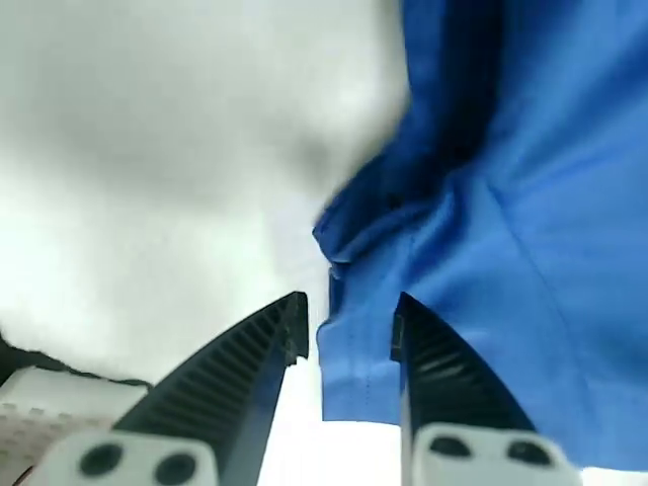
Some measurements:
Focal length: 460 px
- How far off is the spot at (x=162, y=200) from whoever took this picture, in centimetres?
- From where the picture was taken, the spot at (x=162, y=200) is about 14.2 centimetres away.
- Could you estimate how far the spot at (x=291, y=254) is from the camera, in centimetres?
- The spot at (x=291, y=254) appears at a camera distance of 15.0 centimetres.
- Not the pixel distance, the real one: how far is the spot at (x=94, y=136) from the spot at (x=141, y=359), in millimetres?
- The straight-line distance between the spot at (x=94, y=136) and the spot at (x=141, y=359) is 87 millimetres.
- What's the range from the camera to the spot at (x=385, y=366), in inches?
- From the viewpoint of this photo, the spot at (x=385, y=366) is 6.5 inches away.
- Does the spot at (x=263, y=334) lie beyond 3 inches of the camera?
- Yep.
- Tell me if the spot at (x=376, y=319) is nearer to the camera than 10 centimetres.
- Nope.
